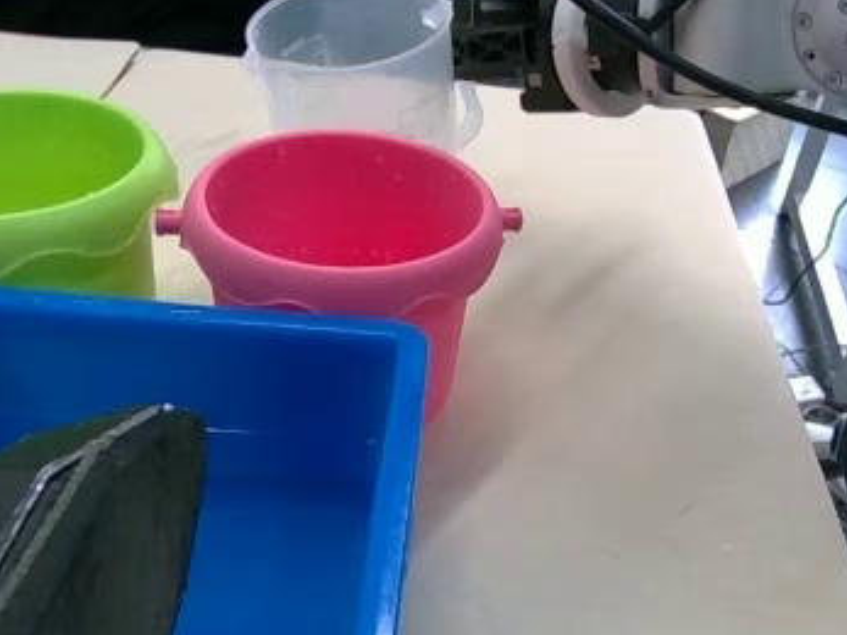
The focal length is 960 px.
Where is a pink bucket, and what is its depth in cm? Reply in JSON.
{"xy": [325, 223], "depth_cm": 39.3}
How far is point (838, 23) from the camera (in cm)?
33.3
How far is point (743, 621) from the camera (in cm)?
32.7
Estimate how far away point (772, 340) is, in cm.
46.8
